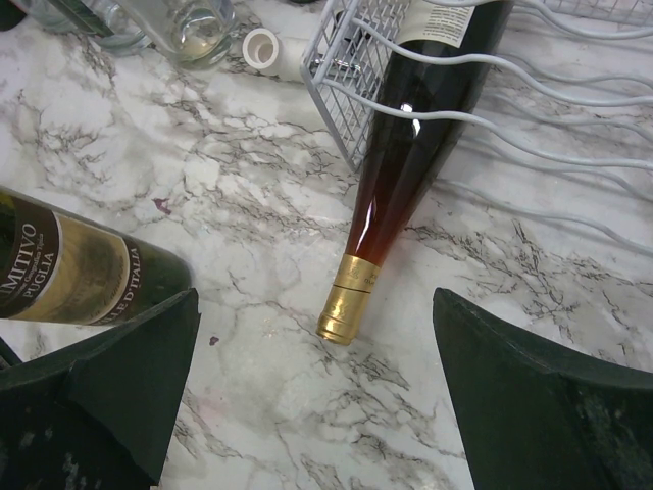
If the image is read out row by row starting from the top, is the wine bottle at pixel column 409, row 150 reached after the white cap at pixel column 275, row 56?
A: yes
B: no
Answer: A
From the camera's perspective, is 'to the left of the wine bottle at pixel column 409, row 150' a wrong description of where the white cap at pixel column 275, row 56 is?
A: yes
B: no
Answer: B
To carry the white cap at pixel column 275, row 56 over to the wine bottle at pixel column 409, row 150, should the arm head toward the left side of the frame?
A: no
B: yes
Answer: A
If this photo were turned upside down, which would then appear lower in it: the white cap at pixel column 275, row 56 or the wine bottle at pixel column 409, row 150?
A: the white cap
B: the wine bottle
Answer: A
